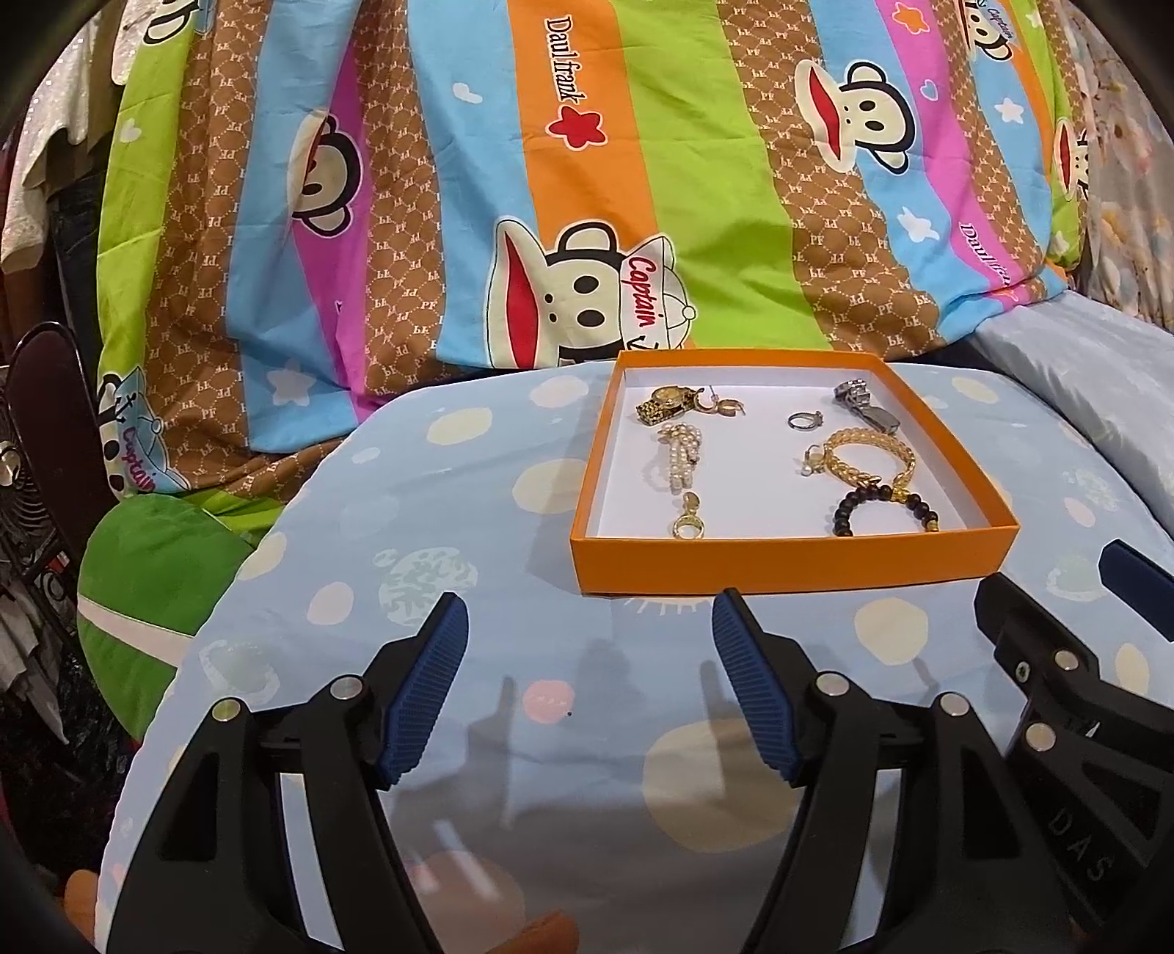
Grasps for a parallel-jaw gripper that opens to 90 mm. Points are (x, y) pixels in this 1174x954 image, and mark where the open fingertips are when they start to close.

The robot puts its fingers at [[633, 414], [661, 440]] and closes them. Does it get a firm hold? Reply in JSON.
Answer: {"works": false, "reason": "blocked"}

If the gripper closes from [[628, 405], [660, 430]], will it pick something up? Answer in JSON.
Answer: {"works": false, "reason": "blocked"}

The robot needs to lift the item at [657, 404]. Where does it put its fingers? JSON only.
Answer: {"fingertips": [[643, 398], [692, 419]]}

